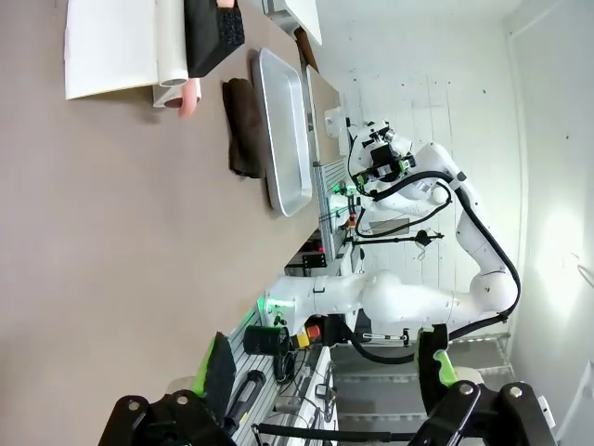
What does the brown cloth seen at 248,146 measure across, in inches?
Somewhere near 2in.

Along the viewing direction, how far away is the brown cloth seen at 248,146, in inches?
21in, roughly.

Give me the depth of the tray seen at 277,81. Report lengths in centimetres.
75cm from the camera.

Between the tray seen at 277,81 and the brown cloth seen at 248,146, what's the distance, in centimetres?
I'd say 31cm.

